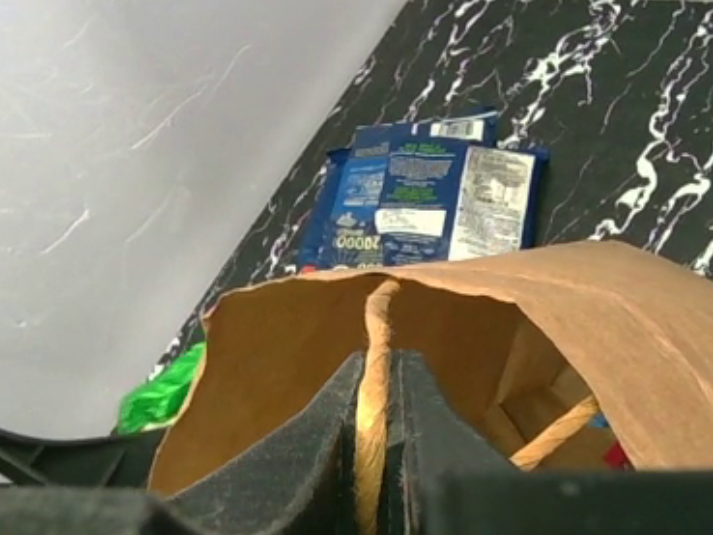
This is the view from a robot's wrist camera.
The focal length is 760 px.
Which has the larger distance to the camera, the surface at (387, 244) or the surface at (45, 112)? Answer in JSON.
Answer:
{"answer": "surface at (45, 112)"}
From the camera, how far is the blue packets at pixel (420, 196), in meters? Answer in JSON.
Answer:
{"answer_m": 0.610}
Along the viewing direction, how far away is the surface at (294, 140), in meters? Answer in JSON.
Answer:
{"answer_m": 0.848}
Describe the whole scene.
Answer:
A gripper's dark jaws are at a twisted paper handle of an open brown paper bag, with a few small colourful items partly visible inside it. Behind the bag, blue packets with printed labels lie on a black surface with white marble-like veins. A pale, scuffed surface fills the upper left, and a shiny green item shows at the left beside the bag.
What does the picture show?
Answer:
A gripper at the twisted handle of an open brown paper bag, with blue packets on a black marble-patterned surface behind it.
